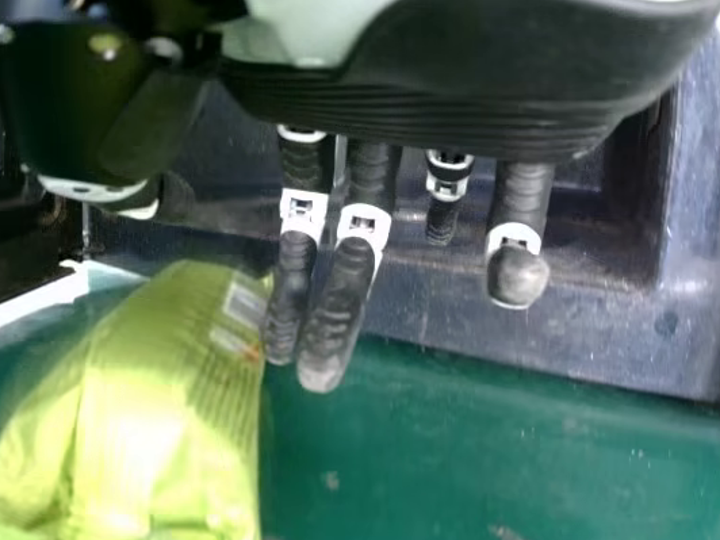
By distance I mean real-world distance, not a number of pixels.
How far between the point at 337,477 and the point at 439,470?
0.110ft

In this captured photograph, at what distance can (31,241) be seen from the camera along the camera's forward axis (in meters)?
0.276

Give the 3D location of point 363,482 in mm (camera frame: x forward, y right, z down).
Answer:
(150, 0, 68)

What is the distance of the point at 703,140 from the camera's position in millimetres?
151

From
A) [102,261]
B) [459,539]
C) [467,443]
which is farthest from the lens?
[102,261]

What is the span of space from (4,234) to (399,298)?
0.240 metres

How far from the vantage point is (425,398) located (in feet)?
0.677

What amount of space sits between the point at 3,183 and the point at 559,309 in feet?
1.040

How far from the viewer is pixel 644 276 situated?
177 millimetres

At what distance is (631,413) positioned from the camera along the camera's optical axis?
18.0 cm

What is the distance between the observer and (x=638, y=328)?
17.8 cm

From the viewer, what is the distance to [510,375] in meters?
0.210

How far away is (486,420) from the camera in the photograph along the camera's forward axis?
18.8 centimetres

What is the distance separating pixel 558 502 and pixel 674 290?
95 mm

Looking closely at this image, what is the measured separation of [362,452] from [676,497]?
108 millimetres

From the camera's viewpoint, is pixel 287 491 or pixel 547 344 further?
pixel 547 344

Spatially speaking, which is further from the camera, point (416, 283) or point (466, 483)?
point (416, 283)

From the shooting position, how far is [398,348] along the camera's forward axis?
237mm

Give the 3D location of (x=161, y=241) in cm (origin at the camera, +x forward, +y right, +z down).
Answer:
(30.4, -12.7, -1.7)

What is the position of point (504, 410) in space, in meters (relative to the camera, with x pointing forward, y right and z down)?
(0.195, 0.059, 0.059)

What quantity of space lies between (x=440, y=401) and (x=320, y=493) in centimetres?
7.8

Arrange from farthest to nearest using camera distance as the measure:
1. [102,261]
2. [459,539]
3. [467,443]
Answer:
1. [102,261]
2. [467,443]
3. [459,539]

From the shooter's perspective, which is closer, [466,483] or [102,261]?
[466,483]
